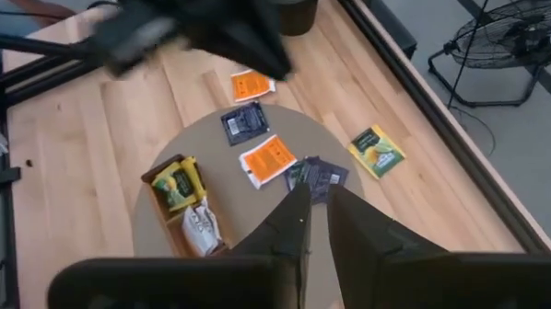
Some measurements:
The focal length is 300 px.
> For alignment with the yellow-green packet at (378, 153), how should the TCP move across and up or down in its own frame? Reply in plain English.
In the gripper's own frame, pointing the fingers straight at the yellow-green packet at (378, 153) calls for a shift of 12.9 centimetres right and 12.7 centimetres down.
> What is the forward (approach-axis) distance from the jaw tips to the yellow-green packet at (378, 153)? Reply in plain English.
Projected onto the approach axis, the distance from the fingertips to the yellow-green packet at (378, 153) comes to 35.6 centimetres.
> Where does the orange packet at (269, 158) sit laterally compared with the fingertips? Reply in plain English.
Seen from the wrist camera, the orange packet at (269, 158) is offset from the fingertips by 4.9 centimetres left.
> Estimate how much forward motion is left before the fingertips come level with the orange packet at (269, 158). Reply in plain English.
Depth-wise, along the approach, the orange packet at (269, 158) lies in front of the fingers by 36.7 centimetres.
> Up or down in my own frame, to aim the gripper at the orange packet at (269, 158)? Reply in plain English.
For pointing at the orange packet at (269, 158), the required vertical shift in the gripper's frame is down.
